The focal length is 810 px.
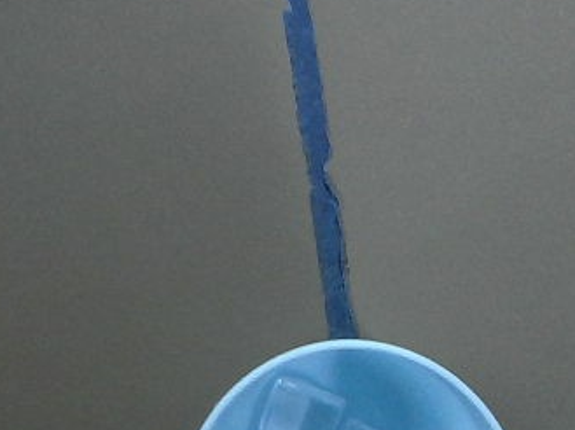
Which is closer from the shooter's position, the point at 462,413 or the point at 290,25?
the point at 462,413

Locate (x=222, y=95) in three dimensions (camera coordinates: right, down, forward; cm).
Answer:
(-2.2, -4.1, 27.5)

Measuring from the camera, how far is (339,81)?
0.27 m

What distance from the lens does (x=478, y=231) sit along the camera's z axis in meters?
0.27

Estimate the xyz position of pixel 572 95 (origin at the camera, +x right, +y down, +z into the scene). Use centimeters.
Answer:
(9.7, -4.1, 27.2)

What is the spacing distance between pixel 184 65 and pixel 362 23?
0.06 m

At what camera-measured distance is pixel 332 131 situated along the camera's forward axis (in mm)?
274

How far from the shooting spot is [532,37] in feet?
0.90

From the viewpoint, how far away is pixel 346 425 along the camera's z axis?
25.0 cm

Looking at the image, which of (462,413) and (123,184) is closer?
(462,413)

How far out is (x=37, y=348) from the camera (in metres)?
0.27

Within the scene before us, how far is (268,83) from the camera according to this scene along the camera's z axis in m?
0.27

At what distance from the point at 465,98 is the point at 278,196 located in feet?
0.24

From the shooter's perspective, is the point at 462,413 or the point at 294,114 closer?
the point at 462,413

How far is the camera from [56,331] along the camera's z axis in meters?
0.27

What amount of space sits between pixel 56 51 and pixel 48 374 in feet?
0.36

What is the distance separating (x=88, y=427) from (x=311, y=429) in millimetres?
77

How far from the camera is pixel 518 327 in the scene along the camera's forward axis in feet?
0.89

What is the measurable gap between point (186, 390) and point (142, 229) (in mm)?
55

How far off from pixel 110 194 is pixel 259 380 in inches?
3.25

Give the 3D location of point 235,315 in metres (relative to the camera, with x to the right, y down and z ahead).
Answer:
(-0.017, 0.033, 0.273)
